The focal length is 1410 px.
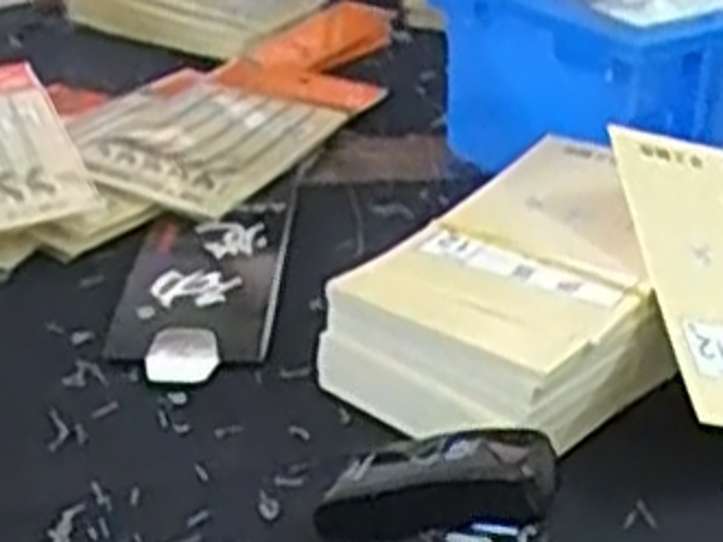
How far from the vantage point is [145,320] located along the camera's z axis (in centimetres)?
42.9

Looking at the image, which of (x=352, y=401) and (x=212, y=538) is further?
(x=352, y=401)

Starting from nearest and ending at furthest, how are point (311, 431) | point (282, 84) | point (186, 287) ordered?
point (311, 431) → point (186, 287) → point (282, 84)

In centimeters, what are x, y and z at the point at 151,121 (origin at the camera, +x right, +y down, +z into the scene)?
(-8.2, -5.9, 55.1)

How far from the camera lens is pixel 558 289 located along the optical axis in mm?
379

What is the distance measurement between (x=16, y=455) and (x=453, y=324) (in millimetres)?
121

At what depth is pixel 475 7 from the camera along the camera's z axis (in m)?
0.489

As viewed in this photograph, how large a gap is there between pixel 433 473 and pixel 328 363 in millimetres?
78

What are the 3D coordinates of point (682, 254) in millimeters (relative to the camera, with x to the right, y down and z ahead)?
(90, -5, 393)

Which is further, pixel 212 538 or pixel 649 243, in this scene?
pixel 649 243

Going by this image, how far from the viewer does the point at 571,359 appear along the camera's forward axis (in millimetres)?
353

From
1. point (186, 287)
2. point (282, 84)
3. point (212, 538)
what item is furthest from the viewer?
point (282, 84)

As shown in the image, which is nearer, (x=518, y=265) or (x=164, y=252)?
(x=518, y=265)

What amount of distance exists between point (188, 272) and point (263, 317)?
0.039 m

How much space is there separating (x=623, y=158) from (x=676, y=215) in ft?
0.077

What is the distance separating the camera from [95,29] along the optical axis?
2.233 ft

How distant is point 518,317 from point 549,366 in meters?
0.023

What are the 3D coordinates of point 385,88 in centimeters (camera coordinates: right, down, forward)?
(1.1, -8.0, 61.8)

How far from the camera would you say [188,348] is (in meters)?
0.416

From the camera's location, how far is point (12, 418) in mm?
386

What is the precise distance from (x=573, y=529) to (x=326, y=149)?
0.242 meters

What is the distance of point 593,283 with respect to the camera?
379 mm

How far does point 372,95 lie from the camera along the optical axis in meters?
0.611
